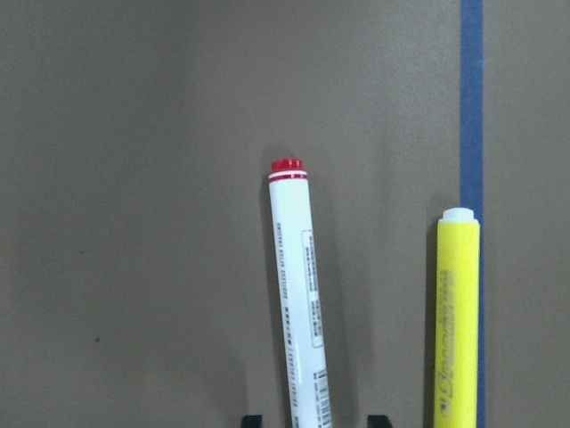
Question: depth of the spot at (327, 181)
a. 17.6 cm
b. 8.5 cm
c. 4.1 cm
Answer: a

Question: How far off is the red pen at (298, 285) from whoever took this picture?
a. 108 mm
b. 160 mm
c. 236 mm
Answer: b

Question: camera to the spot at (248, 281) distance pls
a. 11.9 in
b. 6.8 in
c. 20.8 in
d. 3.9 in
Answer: b

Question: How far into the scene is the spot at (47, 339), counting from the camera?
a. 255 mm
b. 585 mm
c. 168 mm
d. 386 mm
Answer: c

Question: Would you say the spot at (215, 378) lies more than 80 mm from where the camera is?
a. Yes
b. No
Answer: a

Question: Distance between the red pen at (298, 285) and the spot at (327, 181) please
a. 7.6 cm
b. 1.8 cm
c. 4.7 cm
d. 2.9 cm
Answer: c

